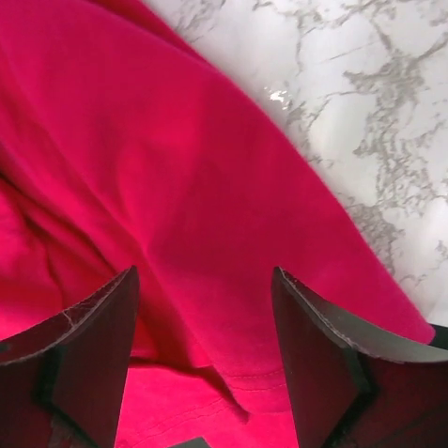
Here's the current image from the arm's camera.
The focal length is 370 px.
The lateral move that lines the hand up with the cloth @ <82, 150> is 5.1 cm left.
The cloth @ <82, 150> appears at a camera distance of 15.3 cm.
